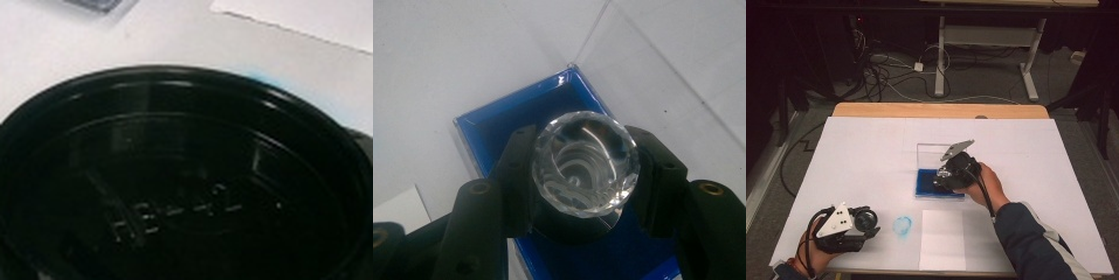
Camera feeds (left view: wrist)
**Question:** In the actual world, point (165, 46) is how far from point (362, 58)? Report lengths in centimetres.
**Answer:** 7.3

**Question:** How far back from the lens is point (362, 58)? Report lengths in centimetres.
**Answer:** 20.0

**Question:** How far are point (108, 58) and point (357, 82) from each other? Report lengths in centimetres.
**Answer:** 9.3

